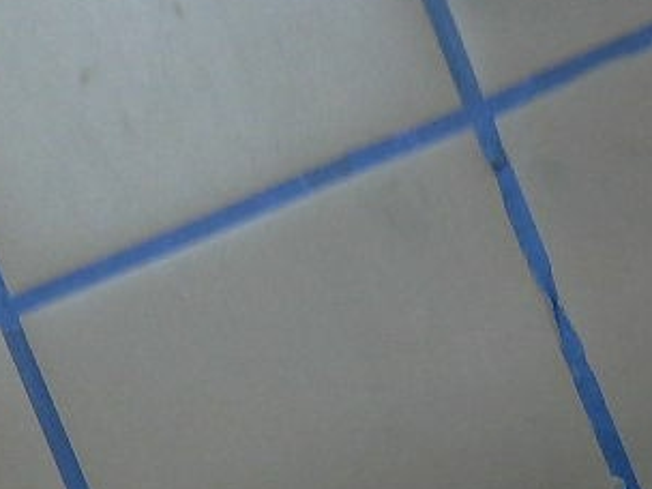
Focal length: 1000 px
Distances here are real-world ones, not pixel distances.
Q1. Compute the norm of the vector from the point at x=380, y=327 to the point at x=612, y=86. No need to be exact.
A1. 148 mm

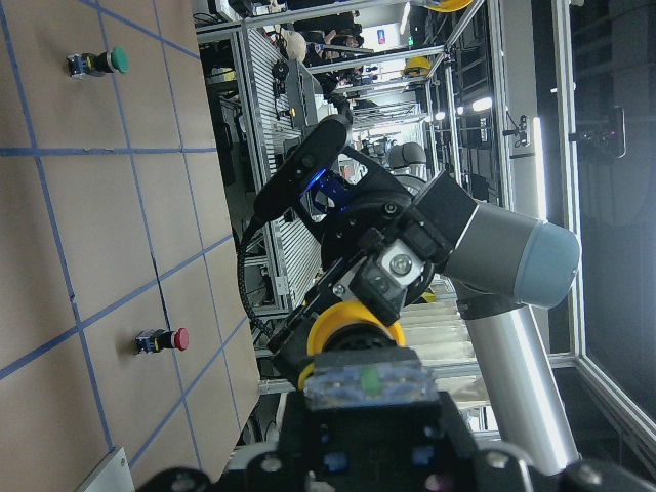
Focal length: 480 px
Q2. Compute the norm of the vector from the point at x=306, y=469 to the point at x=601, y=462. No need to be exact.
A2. 64 mm

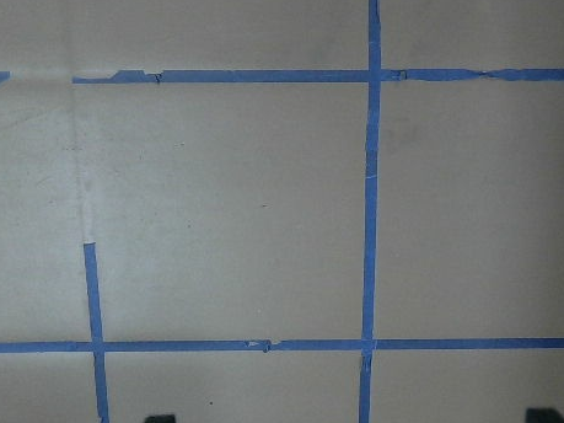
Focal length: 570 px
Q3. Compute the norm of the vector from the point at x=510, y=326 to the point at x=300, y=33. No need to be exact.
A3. 320 mm

